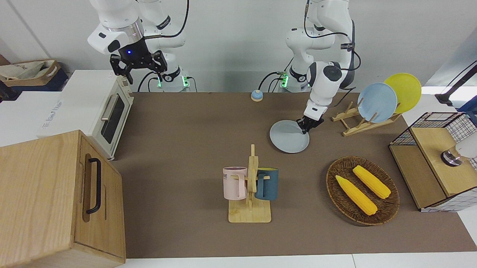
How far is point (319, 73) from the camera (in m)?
0.842
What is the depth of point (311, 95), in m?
0.904
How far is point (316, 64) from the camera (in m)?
0.888
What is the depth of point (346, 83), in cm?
90.4
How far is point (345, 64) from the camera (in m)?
0.889
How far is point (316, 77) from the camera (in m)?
0.864
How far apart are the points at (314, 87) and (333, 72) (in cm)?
8.8
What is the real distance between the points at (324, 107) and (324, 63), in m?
0.169
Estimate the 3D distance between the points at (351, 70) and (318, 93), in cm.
16.7
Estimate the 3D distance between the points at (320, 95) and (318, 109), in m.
0.063
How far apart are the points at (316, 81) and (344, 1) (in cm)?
28.9
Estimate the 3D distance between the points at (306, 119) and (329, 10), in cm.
41.9
